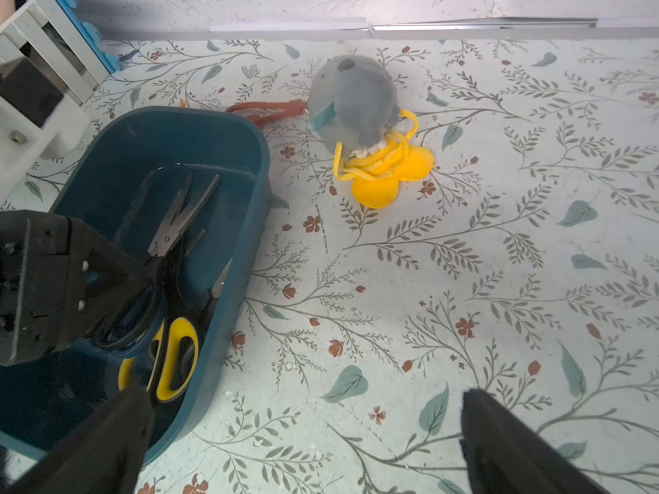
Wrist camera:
1. Please estimate the fingertips' distance from the yellow-and-black scissors located at (179, 339). [inches]
~7.8 in
